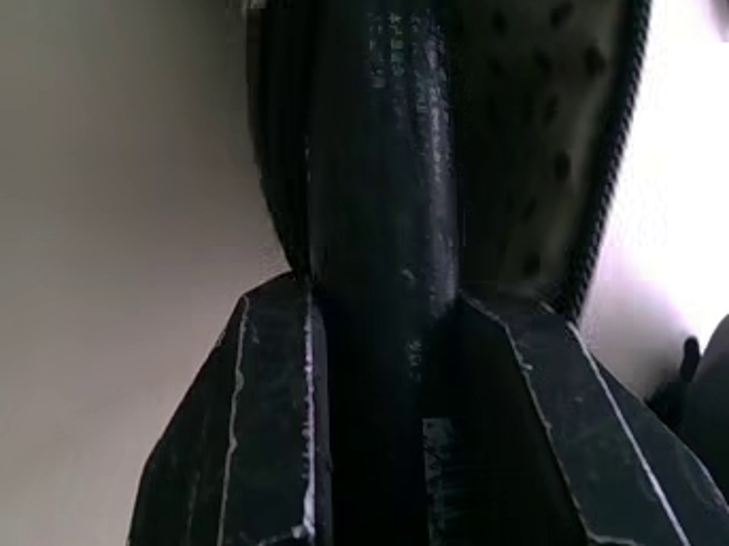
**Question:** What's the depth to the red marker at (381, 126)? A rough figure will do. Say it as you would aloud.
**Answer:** ninety-three millimetres

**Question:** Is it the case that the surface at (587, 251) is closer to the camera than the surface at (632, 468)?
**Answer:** no

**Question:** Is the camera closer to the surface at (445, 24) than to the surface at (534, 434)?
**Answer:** no

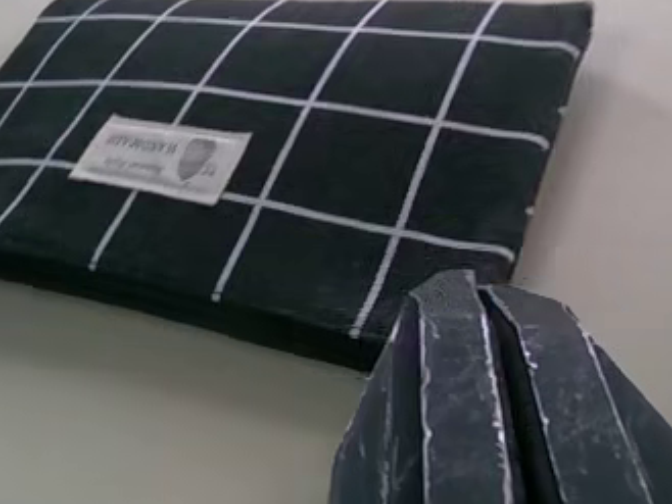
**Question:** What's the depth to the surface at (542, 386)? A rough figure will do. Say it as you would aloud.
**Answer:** sixty-six millimetres

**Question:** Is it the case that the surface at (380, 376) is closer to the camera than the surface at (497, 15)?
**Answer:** yes

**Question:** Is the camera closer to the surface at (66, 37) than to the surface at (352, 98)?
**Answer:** no

